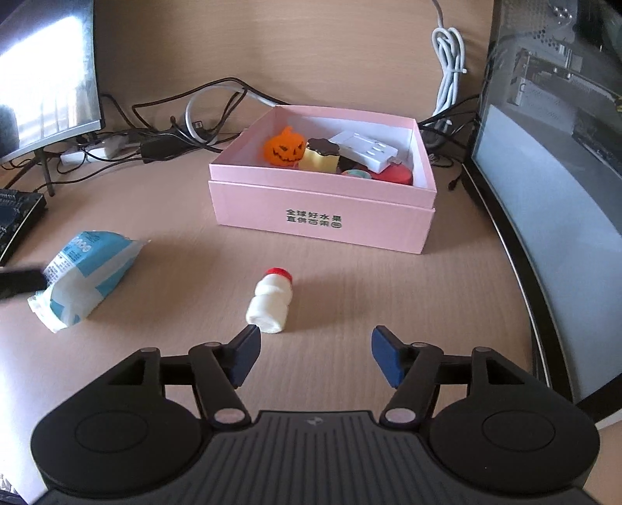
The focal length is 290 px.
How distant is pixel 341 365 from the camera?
18.3cm

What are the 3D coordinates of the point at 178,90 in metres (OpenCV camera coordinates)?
(-0.239, -0.303, 0.392)

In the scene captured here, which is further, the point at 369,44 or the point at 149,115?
the point at 149,115

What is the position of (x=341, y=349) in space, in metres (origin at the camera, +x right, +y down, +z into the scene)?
(0.017, 0.057, 0.191)

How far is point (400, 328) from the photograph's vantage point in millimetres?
202

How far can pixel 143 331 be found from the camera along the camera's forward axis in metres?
0.19

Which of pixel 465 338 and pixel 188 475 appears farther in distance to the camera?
pixel 465 338

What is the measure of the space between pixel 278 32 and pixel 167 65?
204mm

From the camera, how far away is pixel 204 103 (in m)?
0.41

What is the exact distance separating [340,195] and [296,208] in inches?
1.59

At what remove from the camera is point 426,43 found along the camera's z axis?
29.6 centimetres

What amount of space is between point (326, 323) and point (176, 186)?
27.2 cm

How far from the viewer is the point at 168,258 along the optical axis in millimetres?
247

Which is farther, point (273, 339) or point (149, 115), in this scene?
point (149, 115)

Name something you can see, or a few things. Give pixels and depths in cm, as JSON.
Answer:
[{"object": "orange pumpkin", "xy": [283, 148], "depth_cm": 33.9}, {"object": "red cap", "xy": [278, 272], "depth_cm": 21.3}, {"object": "power strip", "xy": [163, 136], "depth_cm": 38.2}, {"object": "white adapter", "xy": [366, 150], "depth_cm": 31.6}, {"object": "blue-and-white tissue pack", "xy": [84, 272], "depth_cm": 18.0}, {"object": "pink open box", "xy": [323, 222], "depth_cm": 24.9}]

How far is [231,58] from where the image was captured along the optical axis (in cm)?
35.1

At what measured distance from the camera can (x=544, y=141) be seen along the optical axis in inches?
6.89

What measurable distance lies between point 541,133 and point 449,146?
217 millimetres
